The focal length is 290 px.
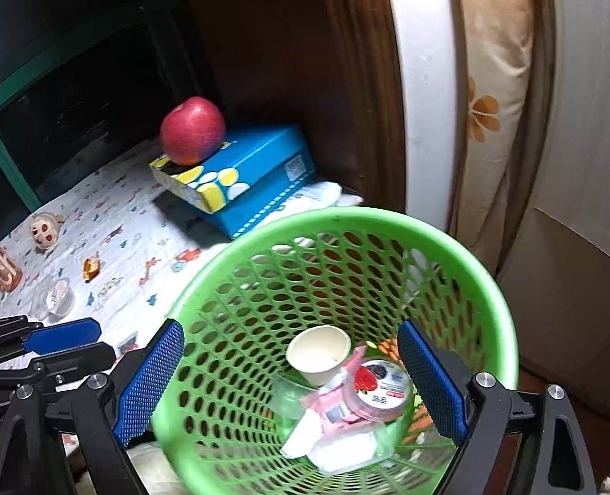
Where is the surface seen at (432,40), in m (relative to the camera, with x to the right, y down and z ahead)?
(0.209, -0.325, 0.338)

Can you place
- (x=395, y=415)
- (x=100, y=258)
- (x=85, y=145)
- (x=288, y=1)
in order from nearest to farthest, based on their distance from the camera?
(x=288, y=1), (x=395, y=415), (x=100, y=258), (x=85, y=145)

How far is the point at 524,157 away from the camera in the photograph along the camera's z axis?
0.520 metres

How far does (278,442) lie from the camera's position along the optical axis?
1.002 feet

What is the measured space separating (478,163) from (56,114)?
1.097 meters

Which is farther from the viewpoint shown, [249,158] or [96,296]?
[96,296]

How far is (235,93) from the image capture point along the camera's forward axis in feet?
1.368

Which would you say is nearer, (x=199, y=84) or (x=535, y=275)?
(x=535, y=275)

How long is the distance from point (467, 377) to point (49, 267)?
72.2 cm

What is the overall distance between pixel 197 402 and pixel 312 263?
180mm

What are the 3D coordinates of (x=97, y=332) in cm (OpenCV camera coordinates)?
(-13.7, 5.7, 14.9)

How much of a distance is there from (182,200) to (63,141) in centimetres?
56.6

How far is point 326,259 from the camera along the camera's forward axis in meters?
0.300

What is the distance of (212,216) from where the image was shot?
1.111ft

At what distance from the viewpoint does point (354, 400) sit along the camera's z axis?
311 mm

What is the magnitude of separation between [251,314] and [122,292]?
7.91 inches

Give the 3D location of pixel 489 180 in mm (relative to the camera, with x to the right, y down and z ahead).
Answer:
(392, -138, 507)

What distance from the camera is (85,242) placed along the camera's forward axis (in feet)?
1.563

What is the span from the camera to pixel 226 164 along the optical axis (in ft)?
1.021

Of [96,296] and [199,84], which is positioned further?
[199,84]

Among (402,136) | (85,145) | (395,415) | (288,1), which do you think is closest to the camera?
(288,1)

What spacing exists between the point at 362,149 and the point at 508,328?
9.77 inches

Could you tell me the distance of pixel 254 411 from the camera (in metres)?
0.301
